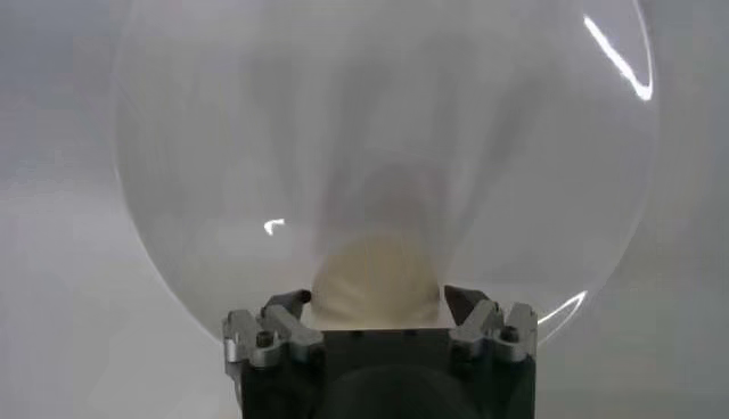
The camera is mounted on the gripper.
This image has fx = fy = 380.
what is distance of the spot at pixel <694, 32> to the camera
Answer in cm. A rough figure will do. 24
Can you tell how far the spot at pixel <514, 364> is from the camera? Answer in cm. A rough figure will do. 15
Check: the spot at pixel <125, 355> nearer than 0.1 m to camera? Nope
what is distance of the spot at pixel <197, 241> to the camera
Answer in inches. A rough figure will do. 9
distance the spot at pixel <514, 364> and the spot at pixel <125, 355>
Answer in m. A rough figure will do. 0.25
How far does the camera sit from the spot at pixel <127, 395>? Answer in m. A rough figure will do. 0.25
